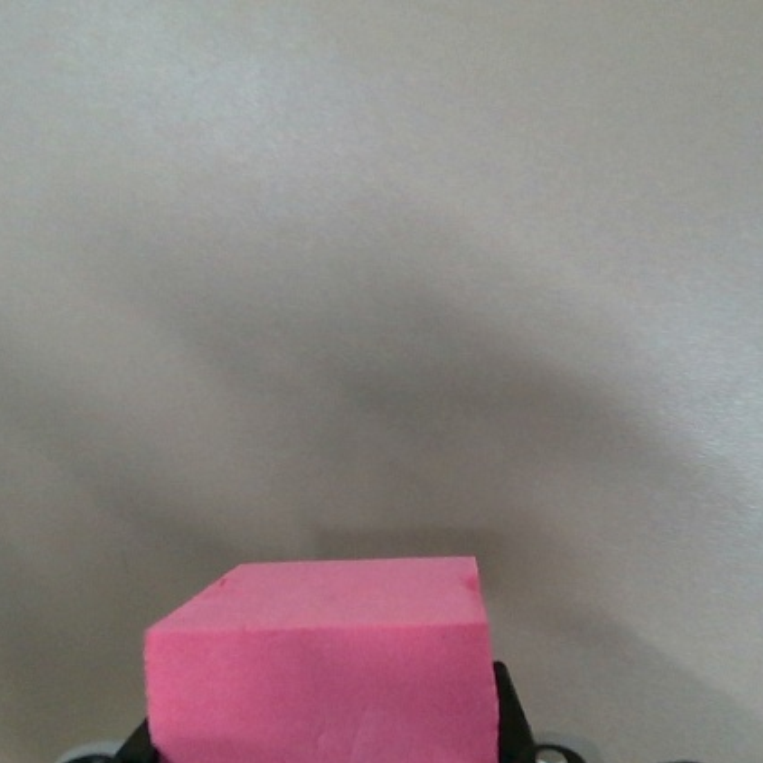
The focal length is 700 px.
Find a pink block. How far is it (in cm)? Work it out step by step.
Position in the image: (324, 715)
Endpoints: (149, 713), (496, 713)
Span in pixels = 496 - 149 = 347 px
Actual span ≈ 5.7 cm
Distance = focal length × actual span / span in pixels = 700 × 5.7 / 347 = 11.5 cm
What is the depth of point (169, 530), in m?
0.26
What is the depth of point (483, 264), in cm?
22.3
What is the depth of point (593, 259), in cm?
21.3
